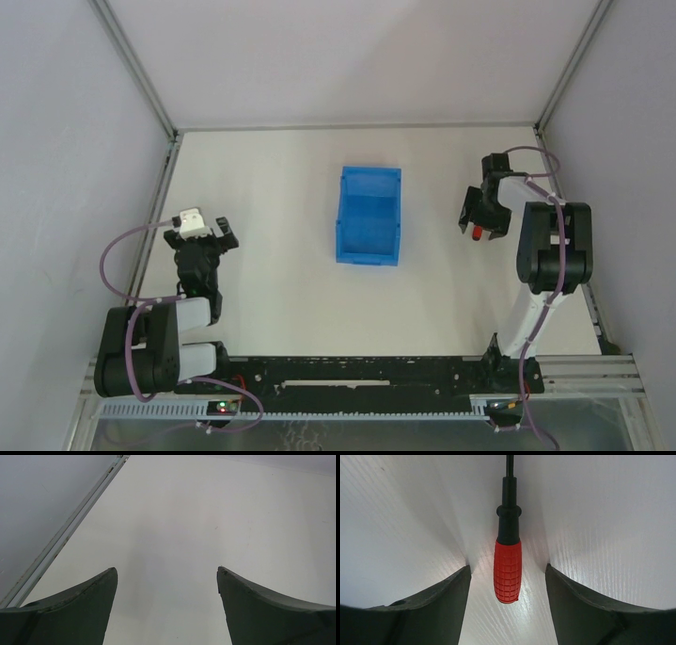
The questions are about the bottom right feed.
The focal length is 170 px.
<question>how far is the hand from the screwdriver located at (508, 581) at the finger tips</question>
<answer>Distance is 2.4 centimeters.</answer>
